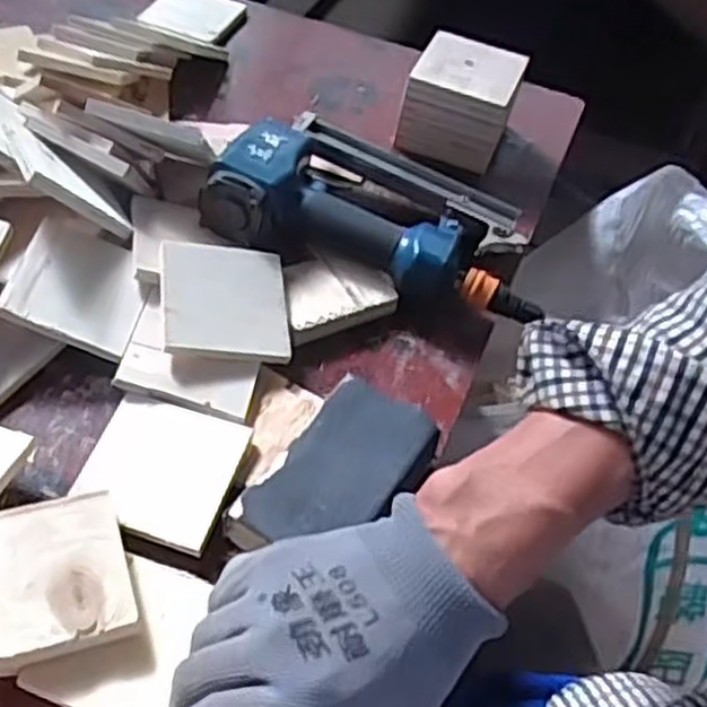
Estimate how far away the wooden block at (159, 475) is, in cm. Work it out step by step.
Edges: (97, 441), (226, 495)
Real size ~ 8.8 cm
Size in pixels = sqrt((226 - 97)**2 + (495 - 441)**2) = 140 px
Focal length ~ 840 px
Depth = focal length * real size / size in pixels = 840 * 8.8 / 140 = 52.8 cm
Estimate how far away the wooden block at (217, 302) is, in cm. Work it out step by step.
Edges: (160, 302), (287, 302)
Real size ~ 9.0 cm
Size in pixels = 287 - 160 = 127 px
Depth = focal length * real size / size in pixels = 840 * 9.0 / 127 = 59.5 cm
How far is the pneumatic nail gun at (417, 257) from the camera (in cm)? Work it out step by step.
Edges: (201, 192), (545, 315)
Real size ~ 29.1 cm
Size in pixels = sqrt((545 - 201)**2 + (315 - 192)**2) = 365 px
Depth = focal length * real size / size in pixels = 840 * 29.1 / 365 = 67.0 cm
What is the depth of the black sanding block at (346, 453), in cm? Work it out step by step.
Edges: (383, 392), (243, 550)
Real size ~ 13.2 cm
Size in pixels = sqrt((383 - 243)**2 + (550 - 392)**2) = 211 px
Depth = focal length * real size / size in pixels = 840 * 13.2 / 211 = 52.5 cm
